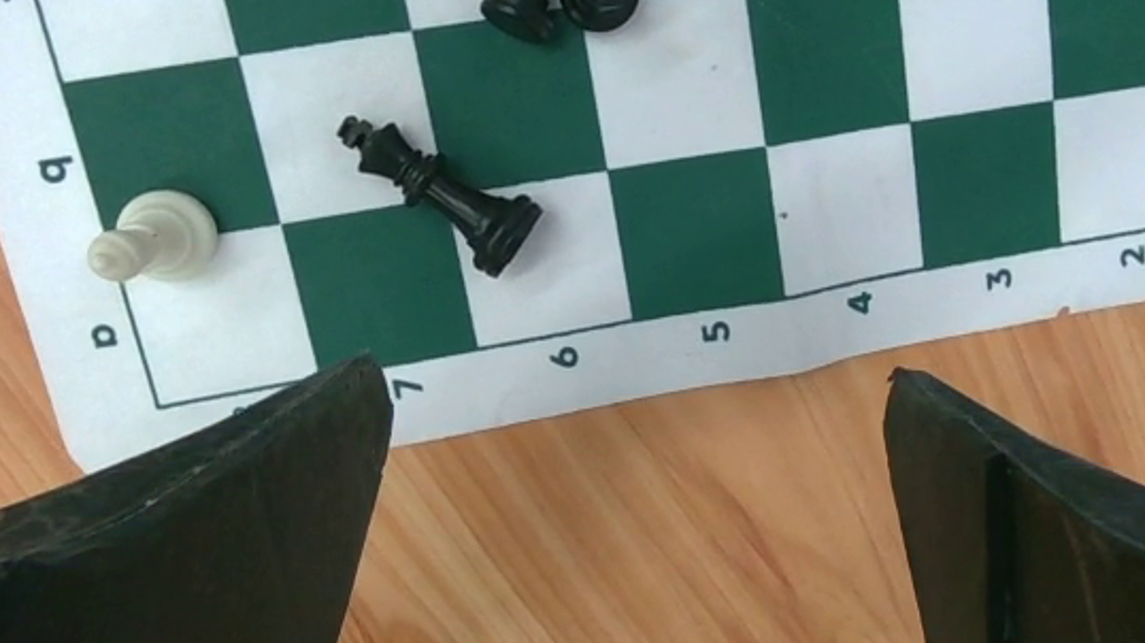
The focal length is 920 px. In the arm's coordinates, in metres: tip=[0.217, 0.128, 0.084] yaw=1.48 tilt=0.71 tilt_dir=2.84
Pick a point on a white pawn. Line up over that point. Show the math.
White pawn: at (156, 245)
Going straight down, the gripper lands at: (595, 294)
Offset right in the image ≈ -0.094 m
Offset up in the image ≈ 0.017 m
Image right, in the arm's axes = (cos(yaw), sin(yaw)) = (cos(1.48), sin(1.48)) = (0.091, 0.996)
Image up, in the arm's axes = (-sin(yaw), cos(yaw)) = (-0.996, 0.091)
Move = offset right · image right + offset up · image up = -0.094 · (0.091, 0.996) + 0.017 · (-0.996, 0.091) = (-0.025, -0.092) m
Goal = tip + move = (0.217, 0.128) + (-0.025, -0.092) = (0.192, 0.036) m
Length of the move = √((-0.025)² + (-0.092)²) = 0.095 m
Lined up to begin with (within 0.02 m)? 0.095 ≥ 0.02, so no
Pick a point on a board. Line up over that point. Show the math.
Board: at (875, 152)
Going straight down, the gripper lands at: (595, 294)
Offset right in the image ≈ 0.067 m
Offset up in the image ≈ 0.033 m
Image right, in the arm's axes = (cos(yaw), sin(yaw)) = (cos(1.48), sin(1.48)) = (0.091, 0.996)
Image up, in the arm's axes = (-sin(yaw), cos(yaw)) = (-0.996, 0.091)
Move = offset right · image right + offset up · image up = 0.067 · (0.091, 0.996) + 0.033 · (-0.996, 0.091) = (-0.027, 0.070) m
Goal = tip + move = (0.217, 0.128) + (-0.027, 0.070) = (0.190, 0.198) m
Length of the move = √((-0.027)² + 0.070²) = 0.075 m
Lined up to begin with (within 0.02 m)? 0.075 ≥ 0.02, so no
